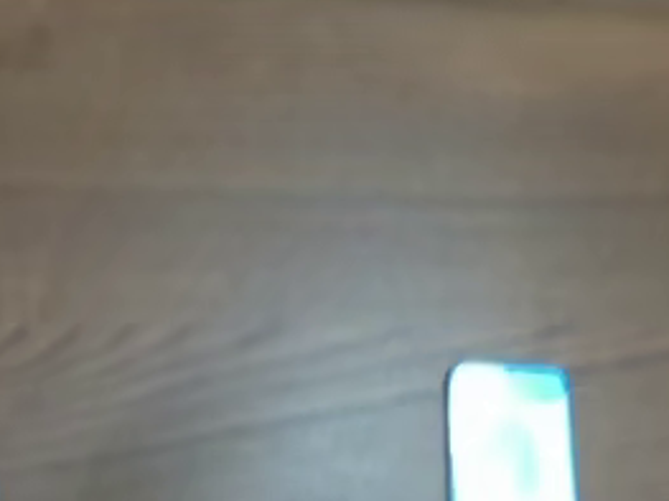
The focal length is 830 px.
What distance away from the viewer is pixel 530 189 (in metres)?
0.563

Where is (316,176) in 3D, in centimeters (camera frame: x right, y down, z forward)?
(-1.1, -4.9, 54.5)

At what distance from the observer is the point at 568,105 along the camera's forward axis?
1.938 feet

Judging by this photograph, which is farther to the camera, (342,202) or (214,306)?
(342,202)

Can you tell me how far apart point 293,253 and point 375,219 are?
58 millimetres

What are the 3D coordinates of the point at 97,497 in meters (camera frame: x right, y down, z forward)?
(-0.127, 0.133, 0.464)

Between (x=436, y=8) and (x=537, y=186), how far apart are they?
0.513 ft

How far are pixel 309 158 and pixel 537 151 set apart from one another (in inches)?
6.40

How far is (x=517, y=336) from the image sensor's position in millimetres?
525

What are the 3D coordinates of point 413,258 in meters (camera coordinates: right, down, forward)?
(0.052, 0.004, 0.534)

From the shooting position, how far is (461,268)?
0.536 m

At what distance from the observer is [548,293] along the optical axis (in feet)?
1.765

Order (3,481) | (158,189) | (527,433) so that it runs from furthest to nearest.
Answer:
(158,189) > (527,433) > (3,481)

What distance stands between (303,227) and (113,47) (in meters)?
0.180

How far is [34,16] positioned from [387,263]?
11.44 inches

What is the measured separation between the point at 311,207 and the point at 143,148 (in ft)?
0.374

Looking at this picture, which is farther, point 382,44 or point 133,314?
point 382,44

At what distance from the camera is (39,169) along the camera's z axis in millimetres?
524

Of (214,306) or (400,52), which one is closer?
(214,306)

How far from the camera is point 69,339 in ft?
1.610

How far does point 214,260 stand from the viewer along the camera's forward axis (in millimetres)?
517

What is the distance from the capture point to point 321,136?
556 mm

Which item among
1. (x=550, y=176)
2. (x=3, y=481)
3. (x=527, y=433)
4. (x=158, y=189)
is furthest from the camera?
(x=550, y=176)
